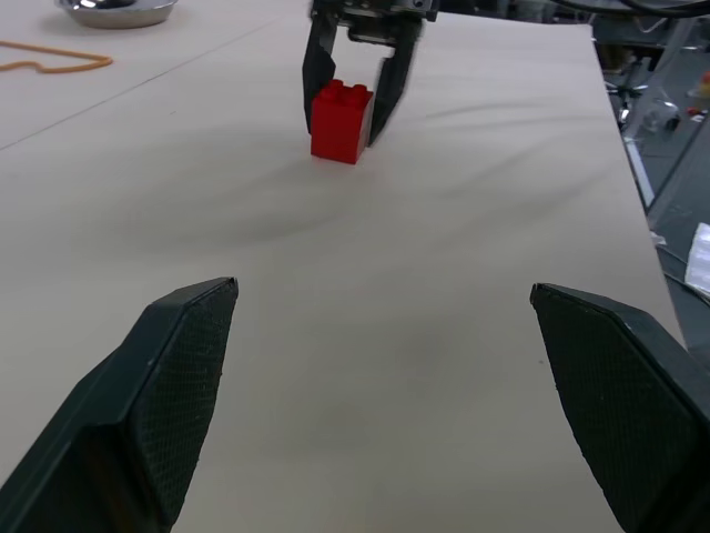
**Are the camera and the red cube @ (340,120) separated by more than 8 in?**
Yes.

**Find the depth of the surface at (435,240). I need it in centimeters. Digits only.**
23.3

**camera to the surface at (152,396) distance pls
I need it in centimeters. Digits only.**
6.1

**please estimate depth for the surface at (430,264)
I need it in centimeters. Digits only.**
21.7

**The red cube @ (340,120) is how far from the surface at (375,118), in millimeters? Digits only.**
26

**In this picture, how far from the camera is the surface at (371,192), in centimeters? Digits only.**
26.7

